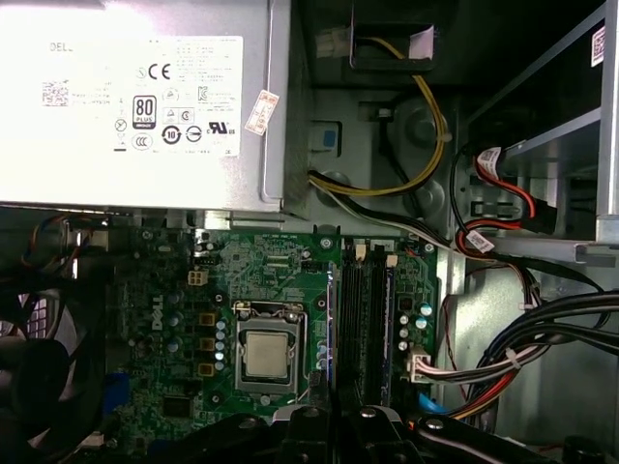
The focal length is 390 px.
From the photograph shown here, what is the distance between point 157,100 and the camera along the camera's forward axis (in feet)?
0.45

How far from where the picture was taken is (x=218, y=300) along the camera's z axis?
0.28 m

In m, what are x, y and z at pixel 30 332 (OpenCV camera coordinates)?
(-0.137, 0.047, 0.186)

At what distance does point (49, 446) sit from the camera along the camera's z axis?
19.7 centimetres

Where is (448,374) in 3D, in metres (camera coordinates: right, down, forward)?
(0.084, 0.083, 0.230)

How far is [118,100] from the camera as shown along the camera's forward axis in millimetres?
137

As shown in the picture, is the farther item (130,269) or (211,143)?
(130,269)

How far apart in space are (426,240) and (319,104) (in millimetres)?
126

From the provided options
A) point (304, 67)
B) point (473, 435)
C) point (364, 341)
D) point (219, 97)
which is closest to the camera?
point (473, 435)

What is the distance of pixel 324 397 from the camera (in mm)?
117

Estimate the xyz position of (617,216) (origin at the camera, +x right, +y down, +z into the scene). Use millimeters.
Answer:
(99, -7, 121)

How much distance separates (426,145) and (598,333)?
0.518 feet

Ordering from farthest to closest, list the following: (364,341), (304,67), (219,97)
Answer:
1. (364,341)
2. (304,67)
3. (219,97)

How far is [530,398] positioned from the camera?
286 millimetres

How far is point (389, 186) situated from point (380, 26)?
154 millimetres

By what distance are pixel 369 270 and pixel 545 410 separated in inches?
6.83

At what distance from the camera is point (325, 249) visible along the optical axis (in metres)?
0.28

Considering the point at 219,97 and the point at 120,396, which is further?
the point at 120,396

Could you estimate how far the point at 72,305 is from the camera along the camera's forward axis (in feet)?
0.70

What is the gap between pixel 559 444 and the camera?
0.926ft

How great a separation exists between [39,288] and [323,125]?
0.20m

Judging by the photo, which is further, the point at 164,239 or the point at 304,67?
the point at 164,239

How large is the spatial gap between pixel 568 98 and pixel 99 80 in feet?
0.60
